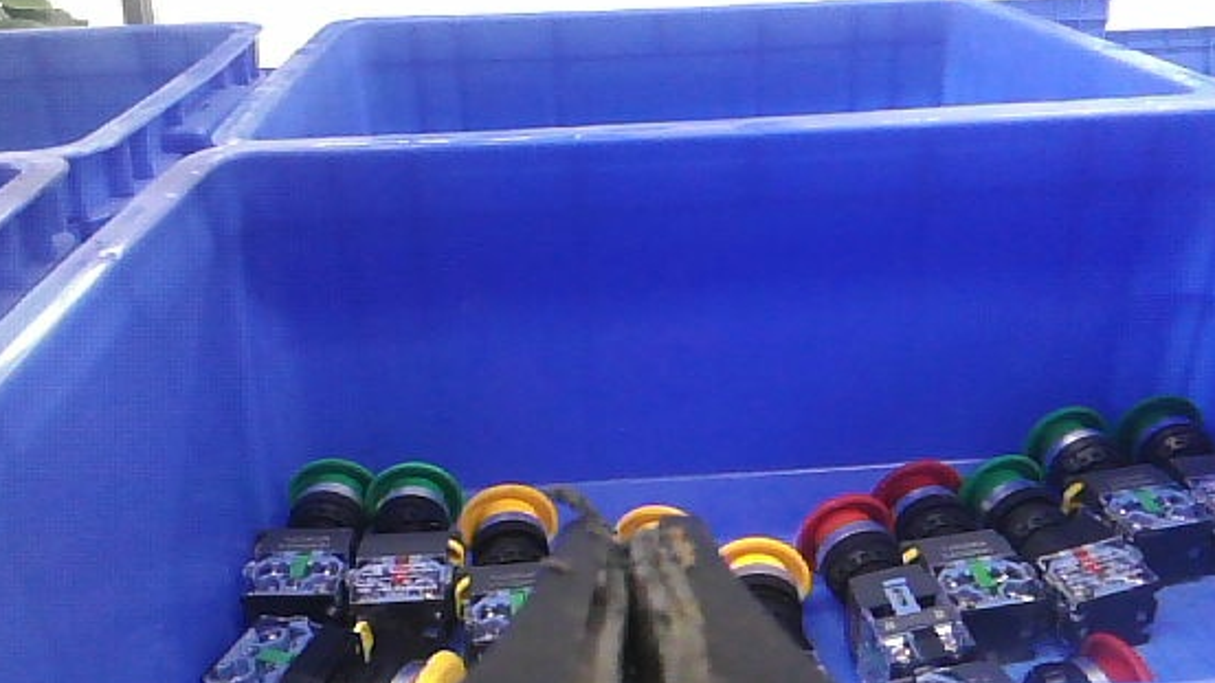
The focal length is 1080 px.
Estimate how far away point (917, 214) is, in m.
0.437
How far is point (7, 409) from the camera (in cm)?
24.1
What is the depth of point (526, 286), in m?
0.434
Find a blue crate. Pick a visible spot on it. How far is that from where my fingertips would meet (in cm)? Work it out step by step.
Where the fingertips would meet: pixel (622, 655), depth ≈ 11.6 cm
Blue crate: pixel (671, 64), depth ≈ 68.0 cm
Forward = object depth - fingertip depth = 68.0 - 11.6 = 56.4 cm
Right of the fingertips ≈ 2.9 cm
Down from the fingertips ≈ -21.1 cm
Distance = √(forward² + right² + down²) = √(56.4² + 2.9² + (-21.1)²) = 60.3 cm
